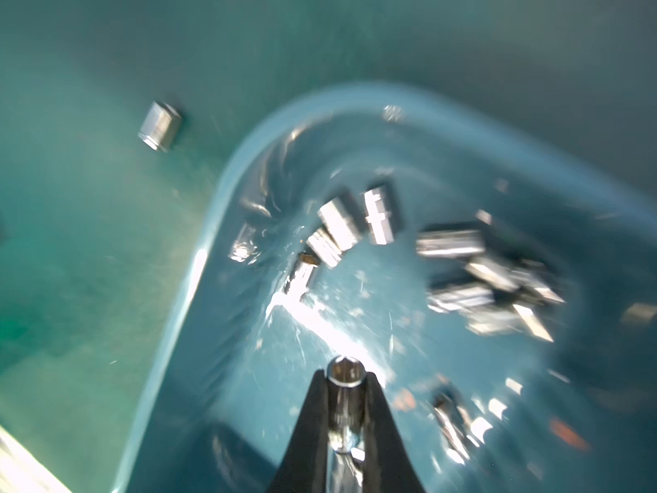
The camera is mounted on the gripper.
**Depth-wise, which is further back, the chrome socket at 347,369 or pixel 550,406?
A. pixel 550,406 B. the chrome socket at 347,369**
A.

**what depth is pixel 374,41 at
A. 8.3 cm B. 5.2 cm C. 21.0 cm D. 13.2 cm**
D.

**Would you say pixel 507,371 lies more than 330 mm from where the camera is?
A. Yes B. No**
B.

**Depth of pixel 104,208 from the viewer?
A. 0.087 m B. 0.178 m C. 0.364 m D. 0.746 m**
B.

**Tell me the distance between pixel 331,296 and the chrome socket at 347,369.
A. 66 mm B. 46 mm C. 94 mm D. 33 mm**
A.

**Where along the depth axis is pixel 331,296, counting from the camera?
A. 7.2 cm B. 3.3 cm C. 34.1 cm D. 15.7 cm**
D.

